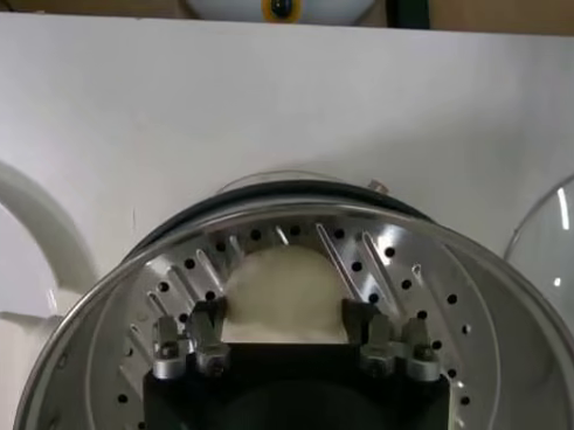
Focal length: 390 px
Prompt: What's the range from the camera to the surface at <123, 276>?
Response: Estimated at 19.5 centimetres.

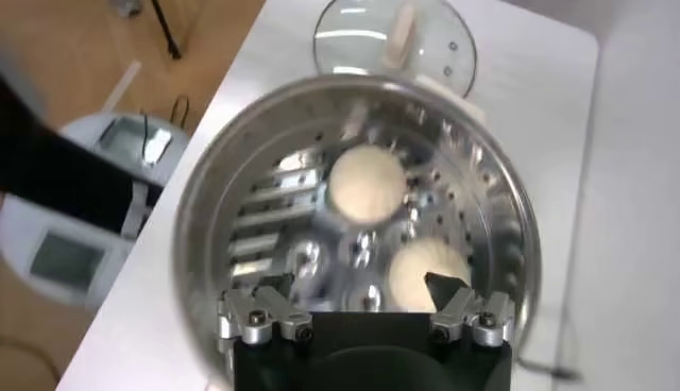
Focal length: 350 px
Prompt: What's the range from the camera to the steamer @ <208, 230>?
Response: Estimated at 32.4 centimetres.

